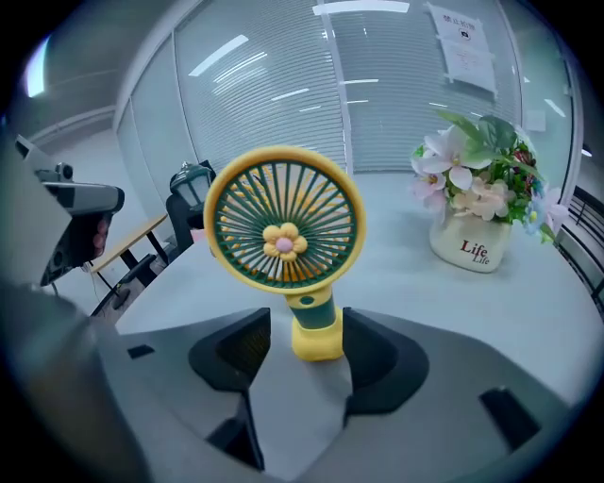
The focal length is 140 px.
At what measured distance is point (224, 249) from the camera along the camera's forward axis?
0.064m

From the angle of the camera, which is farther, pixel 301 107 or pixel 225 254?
pixel 301 107

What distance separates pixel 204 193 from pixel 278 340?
0.255 meters

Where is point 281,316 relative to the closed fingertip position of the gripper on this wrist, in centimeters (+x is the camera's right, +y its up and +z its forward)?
(-1.9, -3.4, 4.4)

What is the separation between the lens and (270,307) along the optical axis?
16.3 centimetres

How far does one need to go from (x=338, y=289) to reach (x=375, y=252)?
0.285 ft

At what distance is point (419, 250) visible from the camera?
0.610ft

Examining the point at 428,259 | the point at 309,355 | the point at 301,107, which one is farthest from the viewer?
the point at 301,107

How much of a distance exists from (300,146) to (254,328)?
31.97 inches

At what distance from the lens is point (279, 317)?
0.149 meters

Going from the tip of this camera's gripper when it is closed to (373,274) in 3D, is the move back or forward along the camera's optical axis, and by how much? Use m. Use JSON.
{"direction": "forward", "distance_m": 0.067}

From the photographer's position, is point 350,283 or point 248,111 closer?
point 350,283

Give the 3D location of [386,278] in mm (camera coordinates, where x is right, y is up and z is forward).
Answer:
(103, -49, 163)

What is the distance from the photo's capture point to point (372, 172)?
64.6 centimetres

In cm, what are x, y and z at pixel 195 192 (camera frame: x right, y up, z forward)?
(-18.5, 8.0, 20.2)

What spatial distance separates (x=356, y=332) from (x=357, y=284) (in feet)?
0.327

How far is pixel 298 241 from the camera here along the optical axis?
6.5cm

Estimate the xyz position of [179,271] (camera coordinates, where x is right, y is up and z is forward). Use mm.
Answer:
(-279, -69, 255)

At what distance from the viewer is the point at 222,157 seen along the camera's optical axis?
2.678 ft

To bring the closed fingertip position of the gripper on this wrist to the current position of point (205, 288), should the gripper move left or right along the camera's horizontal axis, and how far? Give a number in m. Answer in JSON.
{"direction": "left", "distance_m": 0.161}

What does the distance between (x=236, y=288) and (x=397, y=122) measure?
85.6 centimetres

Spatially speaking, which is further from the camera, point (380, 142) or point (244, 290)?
point (380, 142)

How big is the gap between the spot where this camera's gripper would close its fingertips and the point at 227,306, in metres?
0.124

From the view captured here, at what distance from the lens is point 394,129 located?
49.8 cm

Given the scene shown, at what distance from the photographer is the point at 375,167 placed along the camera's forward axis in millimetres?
630

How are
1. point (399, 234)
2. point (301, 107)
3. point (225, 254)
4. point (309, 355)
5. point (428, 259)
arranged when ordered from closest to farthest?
point (225, 254)
point (309, 355)
point (428, 259)
point (399, 234)
point (301, 107)

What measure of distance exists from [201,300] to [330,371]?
205 millimetres
